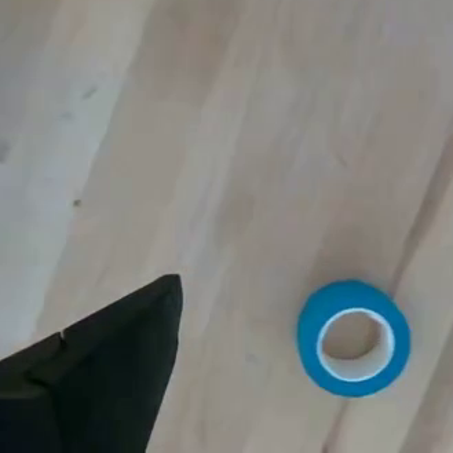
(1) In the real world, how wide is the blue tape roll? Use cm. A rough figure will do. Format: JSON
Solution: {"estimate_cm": 6}
